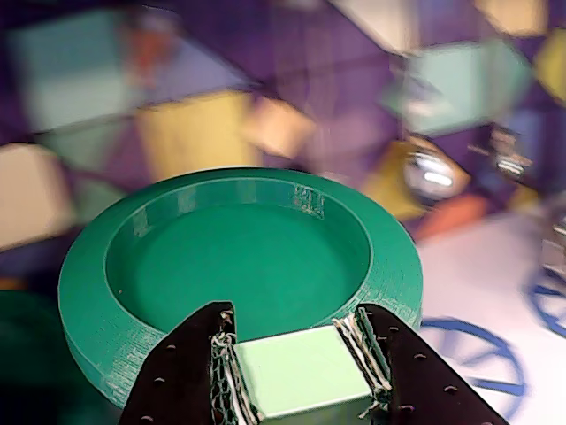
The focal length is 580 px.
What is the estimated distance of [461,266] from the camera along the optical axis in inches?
17.38

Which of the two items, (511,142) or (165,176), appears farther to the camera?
(511,142)

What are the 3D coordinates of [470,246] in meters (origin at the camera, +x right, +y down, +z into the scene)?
(0.136, 0.030, 0.466)

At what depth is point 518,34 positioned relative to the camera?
0.429 m

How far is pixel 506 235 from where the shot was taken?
1.570 ft

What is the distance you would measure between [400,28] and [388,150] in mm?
90

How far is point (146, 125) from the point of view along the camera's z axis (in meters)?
0.351

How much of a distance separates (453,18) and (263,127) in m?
0.156

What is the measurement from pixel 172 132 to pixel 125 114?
0.032m

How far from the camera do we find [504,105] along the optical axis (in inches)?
17.90

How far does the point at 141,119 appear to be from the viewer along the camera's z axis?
1.142 ft

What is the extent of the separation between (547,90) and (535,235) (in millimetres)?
120

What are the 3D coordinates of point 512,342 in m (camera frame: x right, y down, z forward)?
(0.132, 0.084, 0.359)

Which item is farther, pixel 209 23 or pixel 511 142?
pixel 511 142

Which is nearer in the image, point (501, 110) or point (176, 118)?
point (176, 118)

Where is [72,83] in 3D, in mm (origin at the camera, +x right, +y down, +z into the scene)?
(-132, -72, 322)

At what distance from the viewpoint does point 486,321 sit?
380 mm

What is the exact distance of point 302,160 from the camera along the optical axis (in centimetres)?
40.7

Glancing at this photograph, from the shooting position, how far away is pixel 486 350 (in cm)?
35.5

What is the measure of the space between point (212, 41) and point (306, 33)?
0.061m

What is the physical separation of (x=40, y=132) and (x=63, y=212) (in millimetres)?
53
